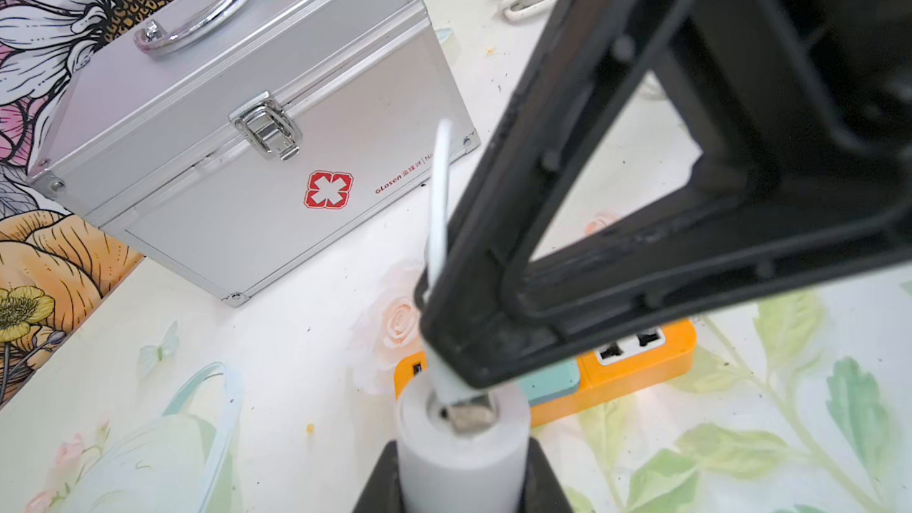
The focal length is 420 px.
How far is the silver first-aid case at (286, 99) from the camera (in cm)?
26.3
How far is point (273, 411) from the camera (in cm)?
29.9
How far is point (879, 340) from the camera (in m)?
0.20
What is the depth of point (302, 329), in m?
0.33
